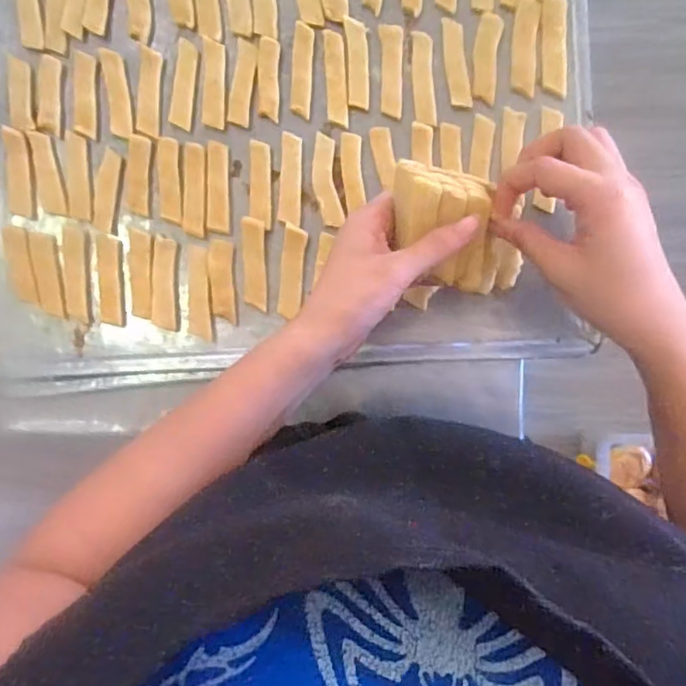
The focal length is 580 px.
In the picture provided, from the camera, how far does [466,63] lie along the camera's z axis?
40.2 centimetres

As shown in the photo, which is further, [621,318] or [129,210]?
[129,210]

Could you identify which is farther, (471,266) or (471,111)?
(471,111)

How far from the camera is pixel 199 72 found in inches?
17.00

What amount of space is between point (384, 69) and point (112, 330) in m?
0.277

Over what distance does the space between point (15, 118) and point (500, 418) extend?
1.408 feet

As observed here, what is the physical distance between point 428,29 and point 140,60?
21.6cm

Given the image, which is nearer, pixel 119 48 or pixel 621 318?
pixel 621 318

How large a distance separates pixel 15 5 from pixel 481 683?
1.778 feet

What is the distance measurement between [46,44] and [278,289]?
0.855 feet

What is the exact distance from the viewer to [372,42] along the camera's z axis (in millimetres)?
414

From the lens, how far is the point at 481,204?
1.054ft

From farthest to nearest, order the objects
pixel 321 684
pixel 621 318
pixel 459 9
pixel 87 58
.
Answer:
pixel 87 58 > pixel 459 9 > pixel 621 318 > pixel 321 684

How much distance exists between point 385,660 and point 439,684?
0.015 m

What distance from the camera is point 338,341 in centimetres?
32.2

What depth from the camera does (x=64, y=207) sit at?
0.442 m

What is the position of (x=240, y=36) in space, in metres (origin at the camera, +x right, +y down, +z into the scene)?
(-0.075, -0.228, 0.428)

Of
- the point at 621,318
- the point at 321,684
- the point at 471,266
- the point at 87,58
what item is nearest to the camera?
the point at 321,684

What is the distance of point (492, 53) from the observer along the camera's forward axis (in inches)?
15.65

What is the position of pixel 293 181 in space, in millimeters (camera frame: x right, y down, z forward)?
(-35, -119, 421)

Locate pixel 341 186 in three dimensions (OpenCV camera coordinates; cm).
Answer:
(0.0, -11.4, 41.7)

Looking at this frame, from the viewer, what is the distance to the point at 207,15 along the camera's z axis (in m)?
0.429

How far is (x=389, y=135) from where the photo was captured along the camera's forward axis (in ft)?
1.348
